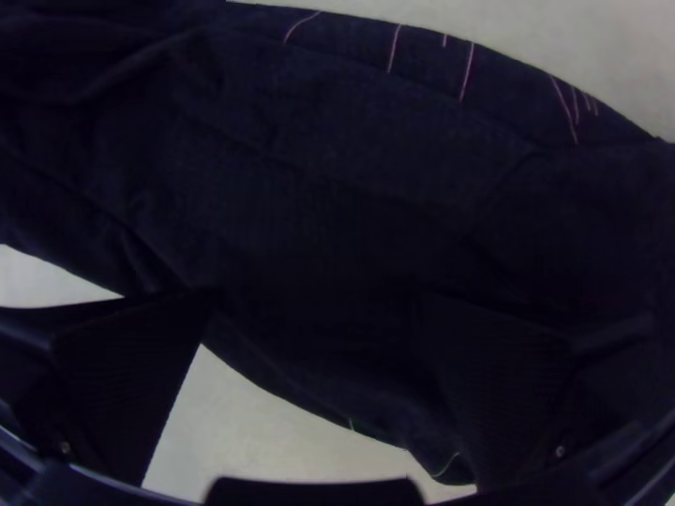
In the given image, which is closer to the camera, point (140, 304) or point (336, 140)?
point (140, 304)

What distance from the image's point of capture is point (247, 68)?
102 millimetres

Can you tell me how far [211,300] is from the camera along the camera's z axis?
0.338 feet

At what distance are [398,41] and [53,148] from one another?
0.660ft

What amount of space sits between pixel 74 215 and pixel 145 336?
128 millimetres

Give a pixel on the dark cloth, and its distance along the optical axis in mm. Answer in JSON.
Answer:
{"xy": [287, 169], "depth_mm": 105}

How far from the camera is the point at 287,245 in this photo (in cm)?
10.9

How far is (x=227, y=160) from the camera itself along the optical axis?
11.0 centimetres

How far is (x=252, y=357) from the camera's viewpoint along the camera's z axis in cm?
12.1

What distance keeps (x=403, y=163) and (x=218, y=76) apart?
3.10 inches

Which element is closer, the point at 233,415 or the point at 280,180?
the point at 280,180

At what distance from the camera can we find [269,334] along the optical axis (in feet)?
0.378

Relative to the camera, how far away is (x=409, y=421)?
0.112 meters

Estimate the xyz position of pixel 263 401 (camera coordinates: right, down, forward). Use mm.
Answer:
(-36, 78, 151)

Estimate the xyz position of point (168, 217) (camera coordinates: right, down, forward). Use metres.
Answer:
(-0.070, -0.013, 0.120)

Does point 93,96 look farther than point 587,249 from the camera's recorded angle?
Yes

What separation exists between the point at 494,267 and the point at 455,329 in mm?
26

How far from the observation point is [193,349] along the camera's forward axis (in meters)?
0.092
